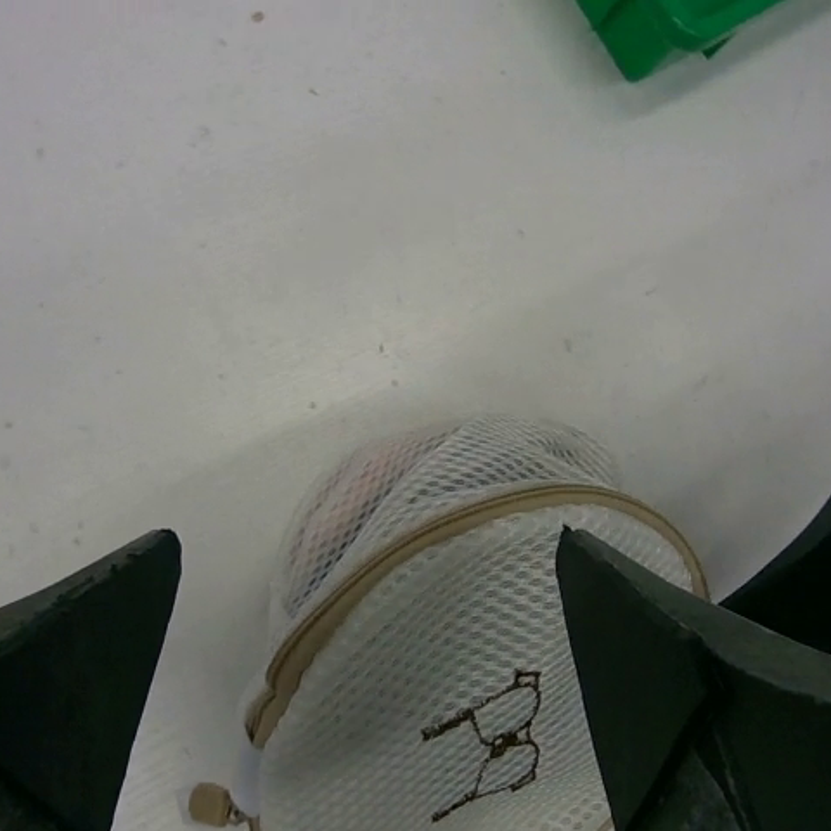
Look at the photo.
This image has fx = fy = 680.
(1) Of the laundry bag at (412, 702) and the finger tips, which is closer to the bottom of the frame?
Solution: The laundry bag at (412, 702)
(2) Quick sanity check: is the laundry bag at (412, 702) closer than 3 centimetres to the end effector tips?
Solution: No
